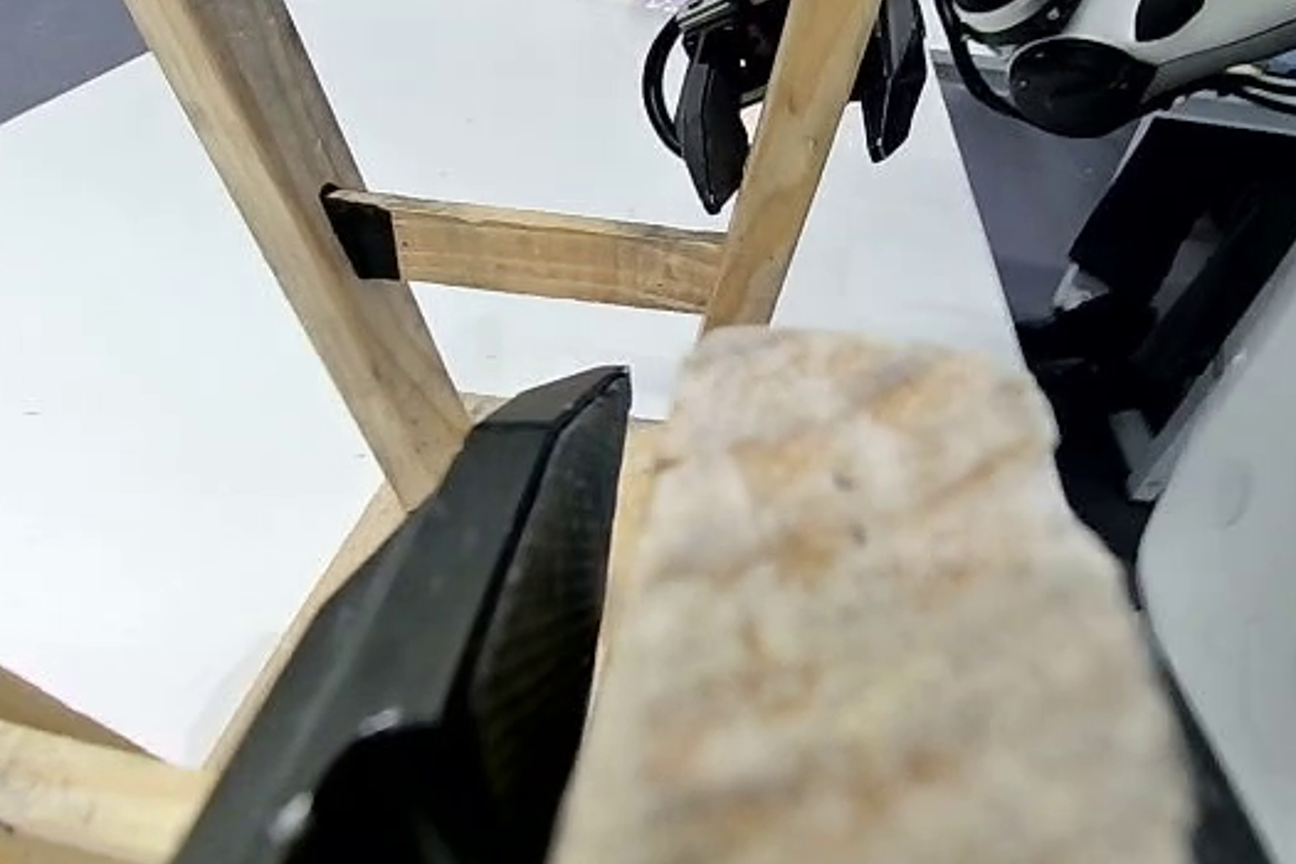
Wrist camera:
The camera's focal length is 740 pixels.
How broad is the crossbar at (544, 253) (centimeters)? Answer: 2.3 cm
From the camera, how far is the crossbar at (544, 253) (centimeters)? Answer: 20.1 cm
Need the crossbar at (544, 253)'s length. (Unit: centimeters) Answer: 10.3 cm
